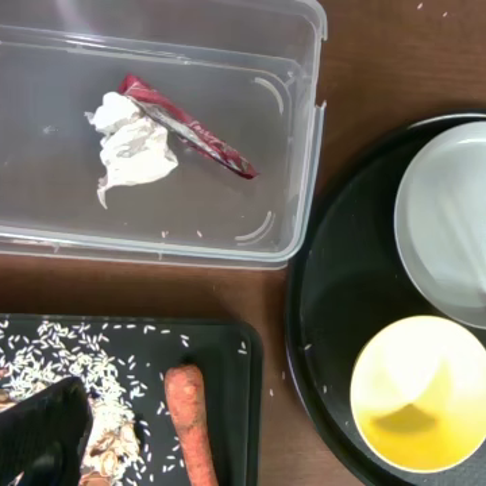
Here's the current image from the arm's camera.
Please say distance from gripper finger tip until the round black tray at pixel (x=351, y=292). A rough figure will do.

30 centimeters.

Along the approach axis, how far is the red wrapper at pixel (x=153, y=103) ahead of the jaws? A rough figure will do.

30 centimeters.

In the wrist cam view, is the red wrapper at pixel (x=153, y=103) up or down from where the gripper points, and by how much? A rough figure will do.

Up 2 centimeters.

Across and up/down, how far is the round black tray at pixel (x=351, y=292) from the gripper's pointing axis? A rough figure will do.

Right 4 centimeters and down 14 centimeters.

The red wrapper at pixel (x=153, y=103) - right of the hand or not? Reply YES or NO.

NO.

